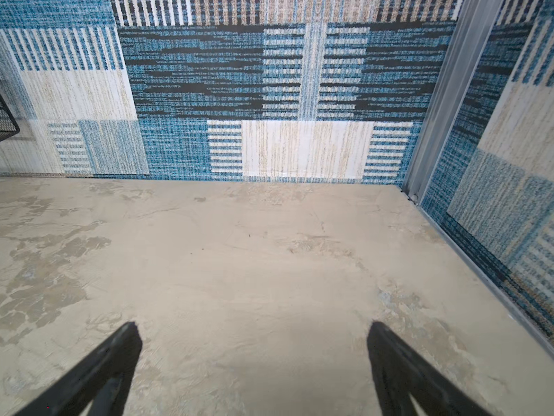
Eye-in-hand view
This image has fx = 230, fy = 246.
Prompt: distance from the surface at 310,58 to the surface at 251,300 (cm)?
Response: 37.8

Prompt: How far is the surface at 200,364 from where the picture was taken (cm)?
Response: 19.7

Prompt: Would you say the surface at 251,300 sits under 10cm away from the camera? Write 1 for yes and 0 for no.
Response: 0

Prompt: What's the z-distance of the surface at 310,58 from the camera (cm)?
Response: 40.7

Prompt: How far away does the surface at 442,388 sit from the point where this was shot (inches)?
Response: 2.7

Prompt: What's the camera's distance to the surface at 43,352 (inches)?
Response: 7.5

